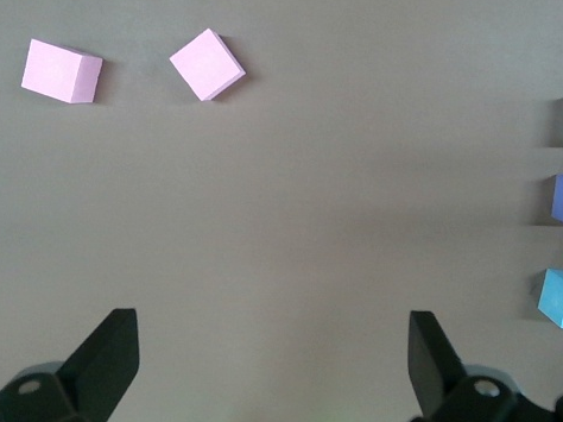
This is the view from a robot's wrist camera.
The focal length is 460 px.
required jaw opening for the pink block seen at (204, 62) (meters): 0.061
